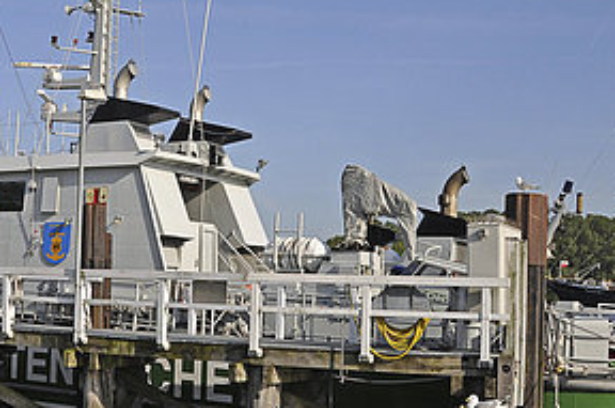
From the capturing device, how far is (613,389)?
1501 cm

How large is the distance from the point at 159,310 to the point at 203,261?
499 centimetres

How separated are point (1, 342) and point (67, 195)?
13.0 ft

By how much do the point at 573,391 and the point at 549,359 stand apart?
0.57 meters

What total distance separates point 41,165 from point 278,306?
754 cm

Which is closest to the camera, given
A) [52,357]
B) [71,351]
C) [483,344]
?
[483,344]

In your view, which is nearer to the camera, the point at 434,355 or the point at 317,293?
the point at 434,355

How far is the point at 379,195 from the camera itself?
16847mm

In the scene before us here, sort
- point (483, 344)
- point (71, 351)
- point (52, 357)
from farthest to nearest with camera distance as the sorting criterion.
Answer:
point (52, 357)
point (71, 351)
point (483, 344)

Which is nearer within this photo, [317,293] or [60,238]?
[317,293]

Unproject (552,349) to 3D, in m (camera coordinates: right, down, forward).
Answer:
(3.64, 2.19, 15.49)

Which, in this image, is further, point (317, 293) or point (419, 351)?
point (317, 293)

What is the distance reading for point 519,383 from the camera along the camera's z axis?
14.3 meters

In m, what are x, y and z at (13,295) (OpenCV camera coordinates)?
(-4.92, 1.54, 16.33)

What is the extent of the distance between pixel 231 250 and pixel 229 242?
177 millimetres

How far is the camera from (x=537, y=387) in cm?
1455

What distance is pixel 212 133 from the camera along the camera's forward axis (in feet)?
68.0

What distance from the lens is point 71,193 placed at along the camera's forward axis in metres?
19.4

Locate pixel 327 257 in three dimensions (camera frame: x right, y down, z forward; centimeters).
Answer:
(35, 96, 1801)

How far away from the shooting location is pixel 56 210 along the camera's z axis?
19.4 meters

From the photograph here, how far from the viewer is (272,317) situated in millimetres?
16683

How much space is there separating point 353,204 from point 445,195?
1645 millimetres

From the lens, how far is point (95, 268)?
55.5 ft
